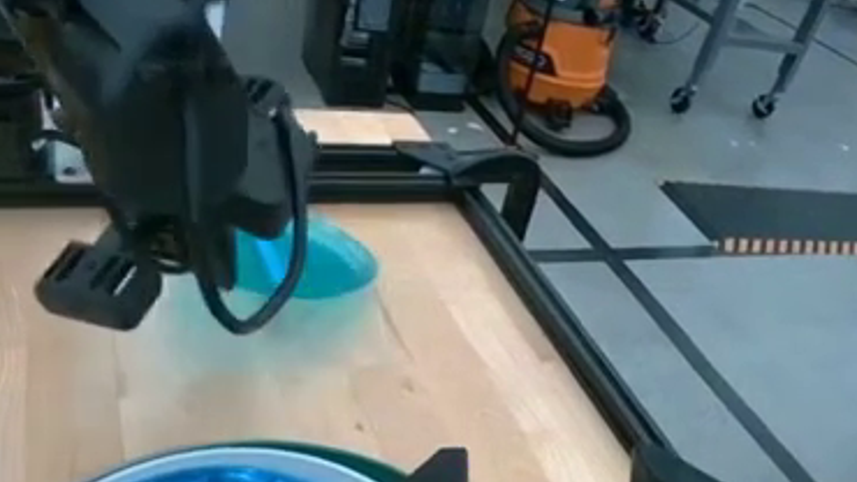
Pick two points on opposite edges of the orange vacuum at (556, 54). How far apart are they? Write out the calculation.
Real size: about 49.6 cm
Opposite edges: (497, 59), (610, 51)
Size in pixels = sqrt((610 - 497)^2 + (59 - 51)^2) = 113 px
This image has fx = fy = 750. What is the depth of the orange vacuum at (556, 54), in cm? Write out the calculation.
Depth = focal length * real size / size in pixels = 750 * 49.6 / 113 = 329.2 cm
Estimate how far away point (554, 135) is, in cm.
319.5
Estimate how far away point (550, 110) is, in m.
3.32
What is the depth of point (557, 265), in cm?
240.9
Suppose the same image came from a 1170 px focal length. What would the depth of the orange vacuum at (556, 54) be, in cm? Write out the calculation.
Depth = focal length * real size / size in pixels = 1170 * 49.6 / 113 = 513.6 cm
